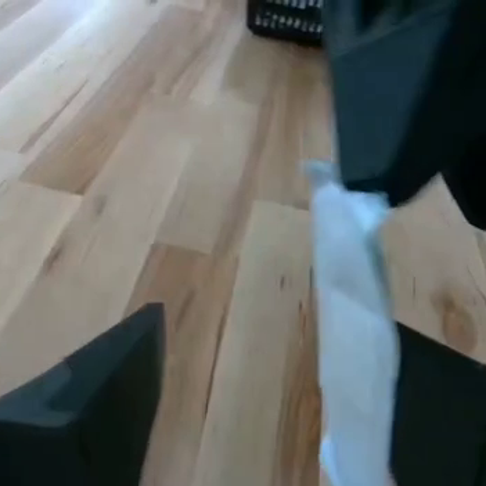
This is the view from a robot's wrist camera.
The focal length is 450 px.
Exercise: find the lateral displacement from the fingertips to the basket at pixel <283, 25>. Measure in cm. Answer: right: 4.8
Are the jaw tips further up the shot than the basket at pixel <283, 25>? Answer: no
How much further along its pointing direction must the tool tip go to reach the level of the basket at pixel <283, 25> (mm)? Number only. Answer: 400
